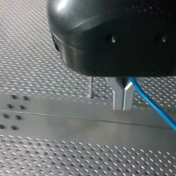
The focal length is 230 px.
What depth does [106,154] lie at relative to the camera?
50.1 cm

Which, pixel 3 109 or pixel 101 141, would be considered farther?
pixel 3 109

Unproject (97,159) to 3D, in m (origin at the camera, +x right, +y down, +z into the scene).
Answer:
(0.022, 0.157, 0.491)

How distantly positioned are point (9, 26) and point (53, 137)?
47.9 centimetres

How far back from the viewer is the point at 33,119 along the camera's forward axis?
56.1 cm

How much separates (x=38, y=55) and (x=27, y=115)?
22.7 cm

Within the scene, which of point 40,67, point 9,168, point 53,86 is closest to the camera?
point 9,168

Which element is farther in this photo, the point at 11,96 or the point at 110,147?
the point at 11,96

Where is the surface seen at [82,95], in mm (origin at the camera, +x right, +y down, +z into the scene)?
(-15, 19, 614)

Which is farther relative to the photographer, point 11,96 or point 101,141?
point 11,96

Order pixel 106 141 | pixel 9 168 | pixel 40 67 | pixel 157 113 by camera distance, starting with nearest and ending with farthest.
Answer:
pixel 9 168, pixel 106 141, pixel 157 113, pixel 40 67

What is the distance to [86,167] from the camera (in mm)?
480

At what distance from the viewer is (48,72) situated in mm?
670

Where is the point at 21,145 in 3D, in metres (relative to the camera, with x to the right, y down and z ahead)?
(-0.148, 0.129, 0.515)

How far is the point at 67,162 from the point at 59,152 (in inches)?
1.18

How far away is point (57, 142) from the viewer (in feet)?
1.703

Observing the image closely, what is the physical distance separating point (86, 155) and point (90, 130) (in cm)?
6.5

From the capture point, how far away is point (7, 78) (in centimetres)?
65.3

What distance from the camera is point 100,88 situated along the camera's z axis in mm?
631

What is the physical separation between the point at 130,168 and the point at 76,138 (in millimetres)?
139

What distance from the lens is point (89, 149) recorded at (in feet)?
1.663

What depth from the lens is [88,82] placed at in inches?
25.40

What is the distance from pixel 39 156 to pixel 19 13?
1.938 feet
